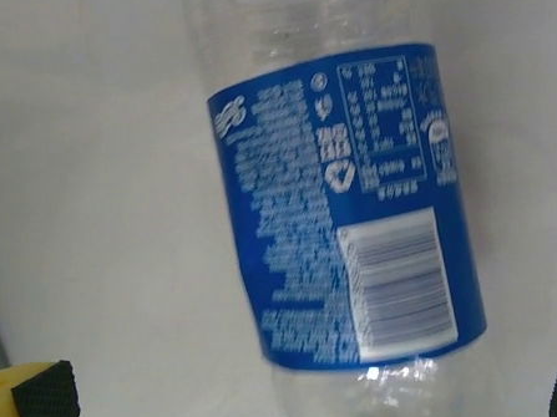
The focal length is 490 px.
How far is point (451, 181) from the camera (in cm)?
12.2
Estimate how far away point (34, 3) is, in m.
0.194
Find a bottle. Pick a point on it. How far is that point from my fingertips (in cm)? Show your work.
Where the fingertips would meet: pixel (313, 387), depth ≈ 9.4 cm
Bottle: pixel (307, 13), depth ≈ 12.0 cm
Forward = object depth - fingertip depth = 12.0 - 9.4 = 2.6 cm
Right of the fingertips ≈ -0.1 cm
Down from the fingertips ≈ -8.3 cm
Distance = √(forward² + right² + down²) = √(2.6² + (-0.1)² + (-8.3)²) = 8.7 cm
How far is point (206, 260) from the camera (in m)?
0.186
